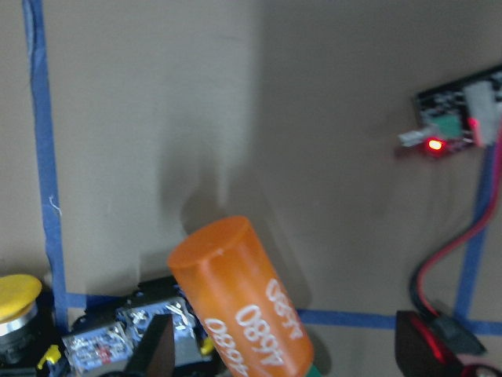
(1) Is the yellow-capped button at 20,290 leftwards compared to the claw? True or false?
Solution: True.
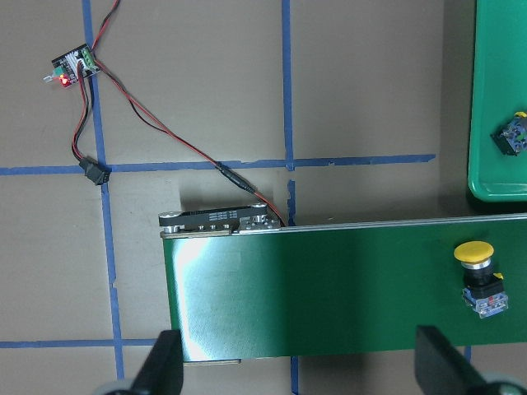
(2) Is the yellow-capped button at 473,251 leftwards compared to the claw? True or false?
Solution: False.
